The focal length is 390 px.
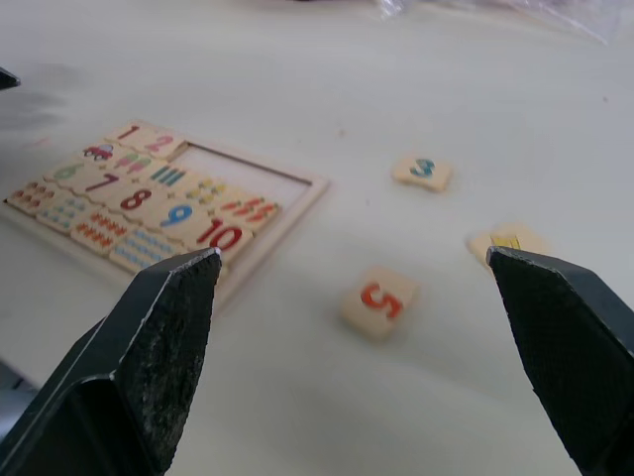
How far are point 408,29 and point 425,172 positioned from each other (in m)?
0.27

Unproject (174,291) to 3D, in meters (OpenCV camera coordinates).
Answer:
(-0.027, 0.011, 0.073)

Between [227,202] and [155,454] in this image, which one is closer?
[155,454]

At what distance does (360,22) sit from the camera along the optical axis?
1.519ft

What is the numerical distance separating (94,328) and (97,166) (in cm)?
26.3

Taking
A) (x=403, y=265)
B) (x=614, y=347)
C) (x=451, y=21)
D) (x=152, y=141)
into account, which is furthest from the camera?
(x=451, y=21)

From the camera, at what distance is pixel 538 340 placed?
0.08 m

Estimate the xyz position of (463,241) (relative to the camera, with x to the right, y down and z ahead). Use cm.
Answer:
(8.2, 0.4, 21.7)

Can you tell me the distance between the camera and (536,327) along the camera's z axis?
0.268 feet

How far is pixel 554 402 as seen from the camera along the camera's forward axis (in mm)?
76

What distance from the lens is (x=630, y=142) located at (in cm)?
27.1

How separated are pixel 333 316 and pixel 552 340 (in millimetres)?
121

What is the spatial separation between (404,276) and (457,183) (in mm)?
87

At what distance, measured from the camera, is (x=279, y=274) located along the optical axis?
20.9cm

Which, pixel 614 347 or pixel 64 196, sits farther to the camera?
pixel 64 196

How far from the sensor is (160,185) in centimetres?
26.2

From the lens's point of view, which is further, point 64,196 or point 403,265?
point 64,196

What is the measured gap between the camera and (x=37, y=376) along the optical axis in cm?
17.5

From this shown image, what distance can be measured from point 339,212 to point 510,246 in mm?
99

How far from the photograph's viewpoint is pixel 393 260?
211mm

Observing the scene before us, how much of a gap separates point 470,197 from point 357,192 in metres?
0.07

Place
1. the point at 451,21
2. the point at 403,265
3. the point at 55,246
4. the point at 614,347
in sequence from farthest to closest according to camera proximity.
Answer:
the point at 451,21 > the point at 55,246 > the point at 403,265 > the point at 614,347

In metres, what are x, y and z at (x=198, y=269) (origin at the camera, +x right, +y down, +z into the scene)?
(-0.026, 0.008, 0.086)
